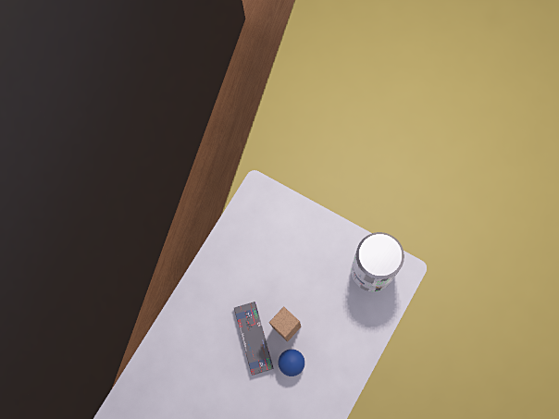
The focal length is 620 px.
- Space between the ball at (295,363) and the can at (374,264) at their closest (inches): 5.3
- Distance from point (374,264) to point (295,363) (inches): 7.4
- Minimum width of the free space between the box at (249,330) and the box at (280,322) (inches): 0.6
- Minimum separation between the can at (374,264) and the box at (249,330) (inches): 6.1
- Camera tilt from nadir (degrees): 16
